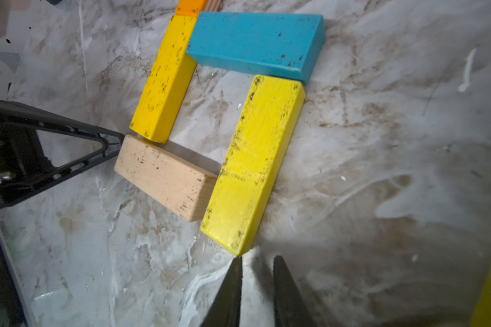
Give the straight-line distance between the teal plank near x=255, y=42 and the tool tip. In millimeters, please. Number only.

116

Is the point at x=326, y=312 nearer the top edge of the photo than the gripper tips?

no

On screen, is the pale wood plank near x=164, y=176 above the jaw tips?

yes

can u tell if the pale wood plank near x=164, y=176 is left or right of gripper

left

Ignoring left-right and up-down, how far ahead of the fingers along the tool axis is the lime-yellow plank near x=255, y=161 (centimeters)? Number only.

2.4

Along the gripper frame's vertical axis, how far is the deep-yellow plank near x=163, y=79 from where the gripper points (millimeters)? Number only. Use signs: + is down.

-78

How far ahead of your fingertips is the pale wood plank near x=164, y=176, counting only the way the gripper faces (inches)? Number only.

1.7

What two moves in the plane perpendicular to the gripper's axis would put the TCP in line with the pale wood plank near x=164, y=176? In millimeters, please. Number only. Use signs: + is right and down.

(-63, -26)

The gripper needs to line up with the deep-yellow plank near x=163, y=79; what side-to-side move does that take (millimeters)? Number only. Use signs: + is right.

-72

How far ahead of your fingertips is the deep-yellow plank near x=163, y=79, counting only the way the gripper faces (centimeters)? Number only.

8.5

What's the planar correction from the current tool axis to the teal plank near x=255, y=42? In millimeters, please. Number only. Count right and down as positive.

(-3, -98)

